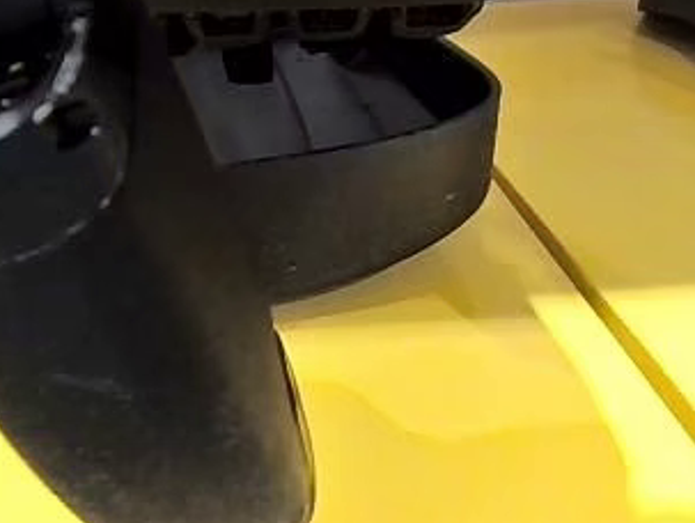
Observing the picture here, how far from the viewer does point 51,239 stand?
0.170 ft

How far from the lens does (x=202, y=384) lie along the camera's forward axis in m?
0.066

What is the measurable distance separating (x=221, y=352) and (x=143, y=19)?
0.032 m

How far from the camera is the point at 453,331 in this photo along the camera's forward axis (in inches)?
6.64

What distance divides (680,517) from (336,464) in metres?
0.061

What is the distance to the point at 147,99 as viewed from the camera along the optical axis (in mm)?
56

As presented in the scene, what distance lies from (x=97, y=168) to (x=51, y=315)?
13 millimetres

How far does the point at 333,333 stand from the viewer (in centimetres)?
16.7

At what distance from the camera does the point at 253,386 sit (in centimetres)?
7.2

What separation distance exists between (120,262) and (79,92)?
0.014m

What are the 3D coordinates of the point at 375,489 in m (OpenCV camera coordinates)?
(0.004, 0.040, 0.132)

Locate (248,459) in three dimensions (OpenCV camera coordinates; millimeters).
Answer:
(-10, 20, 75)

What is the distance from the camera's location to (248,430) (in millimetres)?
73

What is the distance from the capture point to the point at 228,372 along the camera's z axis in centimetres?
6.8

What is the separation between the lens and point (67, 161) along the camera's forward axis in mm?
50

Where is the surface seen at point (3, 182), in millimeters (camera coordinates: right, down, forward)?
(-26, -6, 49)
